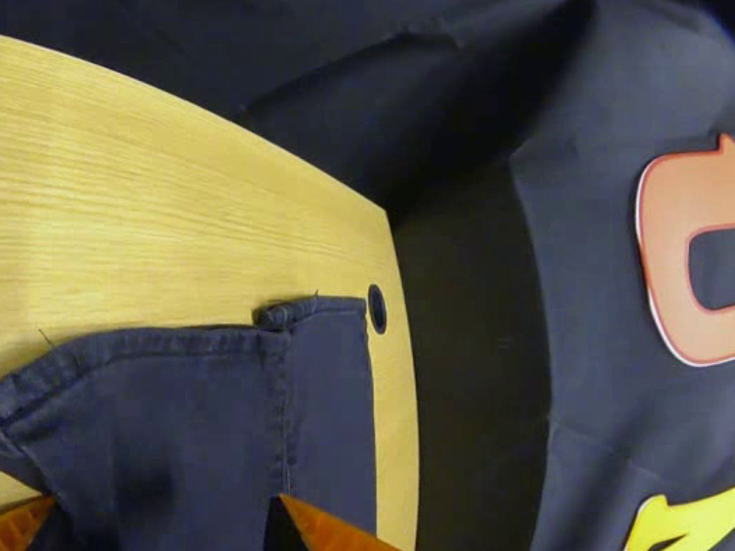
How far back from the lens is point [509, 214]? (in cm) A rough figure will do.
approximately 57 cm
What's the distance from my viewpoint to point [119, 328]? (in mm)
approximately 163 mm
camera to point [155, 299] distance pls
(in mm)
approximately 188 mm
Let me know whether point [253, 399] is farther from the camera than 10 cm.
yes
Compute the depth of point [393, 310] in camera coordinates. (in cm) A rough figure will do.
approximately 58 cm
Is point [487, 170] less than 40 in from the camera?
yes
